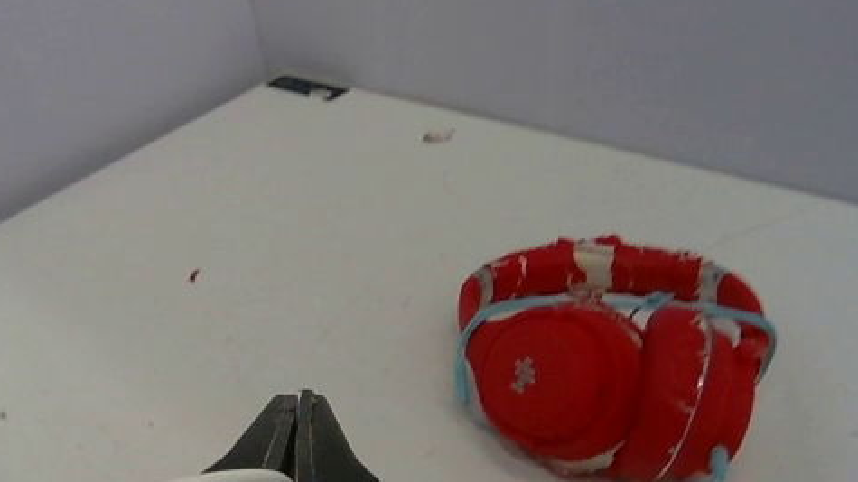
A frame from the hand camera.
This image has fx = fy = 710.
How broad is the ear cup near (553, 369)? Tell me briefly.
Answer:
Around 8.1 cm across.
How wide does the headphones near (618, 356) measure? Tell me briefly.
Answer:
I'd estimate 14.2 cm.
How far from the camera would you say the headphones near (618, 356) is? Tell me briefly.
Answer:
I'd estimate 31.8 cm.
please estimate depth for the ear cup near (553, 369)
Tell me briefly.
Answer:
Roughly 32.8 cm.
